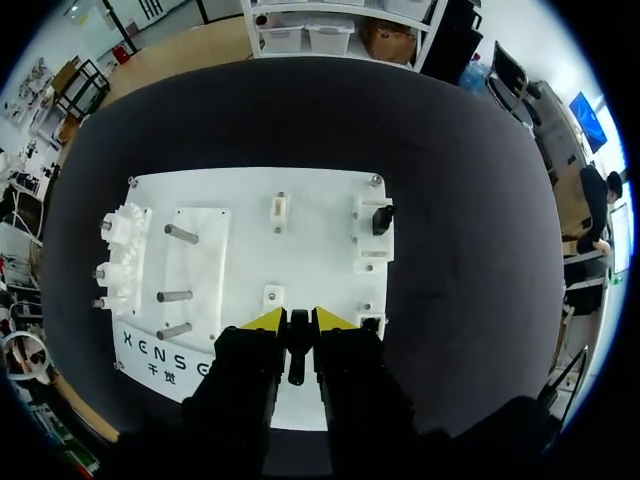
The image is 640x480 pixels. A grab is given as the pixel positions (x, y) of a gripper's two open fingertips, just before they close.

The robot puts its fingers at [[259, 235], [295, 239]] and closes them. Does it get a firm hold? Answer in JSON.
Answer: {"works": false, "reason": "misses"}

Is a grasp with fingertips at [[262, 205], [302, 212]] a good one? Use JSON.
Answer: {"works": true}

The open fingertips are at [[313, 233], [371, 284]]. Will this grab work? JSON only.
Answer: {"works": false, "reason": "misses"}

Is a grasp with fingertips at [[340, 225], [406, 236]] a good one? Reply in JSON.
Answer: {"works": true}

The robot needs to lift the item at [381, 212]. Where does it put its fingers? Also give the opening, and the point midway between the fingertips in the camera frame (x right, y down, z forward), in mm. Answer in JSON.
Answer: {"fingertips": [[349, 199], [401, 251]], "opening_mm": 56, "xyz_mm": [51, -6, 152]}

